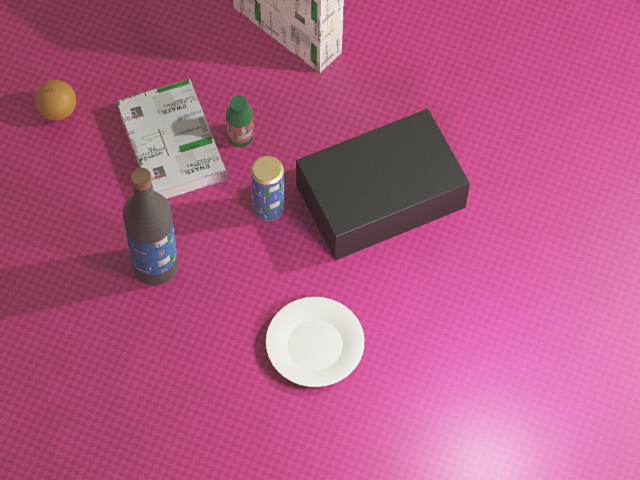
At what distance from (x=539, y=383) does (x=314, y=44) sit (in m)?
0.698

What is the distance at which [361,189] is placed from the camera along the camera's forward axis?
3117 mm

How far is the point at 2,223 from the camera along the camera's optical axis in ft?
10.439

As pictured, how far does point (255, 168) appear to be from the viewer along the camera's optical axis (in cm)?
308.0

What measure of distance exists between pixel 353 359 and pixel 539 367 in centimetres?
30.0

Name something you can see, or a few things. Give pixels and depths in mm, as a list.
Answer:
- bottle [149, 232]: 2965 mm
- book [172, 139]: 3221 mm

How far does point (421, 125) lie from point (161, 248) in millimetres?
490

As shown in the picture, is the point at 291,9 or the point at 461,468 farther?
the point at 291,9

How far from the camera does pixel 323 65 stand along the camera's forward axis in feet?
10.866

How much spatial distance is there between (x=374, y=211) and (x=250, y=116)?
27.5 cm

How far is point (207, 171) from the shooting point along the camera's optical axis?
319.4 cm

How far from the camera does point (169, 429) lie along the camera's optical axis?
3.016 m

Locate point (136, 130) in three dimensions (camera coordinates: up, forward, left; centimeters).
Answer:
(18.5, 322.9, 31.0)

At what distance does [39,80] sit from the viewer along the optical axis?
3.310 m

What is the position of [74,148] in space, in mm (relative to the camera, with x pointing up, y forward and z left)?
(156, 3249, 418)

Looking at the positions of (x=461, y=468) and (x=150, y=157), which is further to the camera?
(x=150, y=157)

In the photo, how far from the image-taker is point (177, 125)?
10.610ft
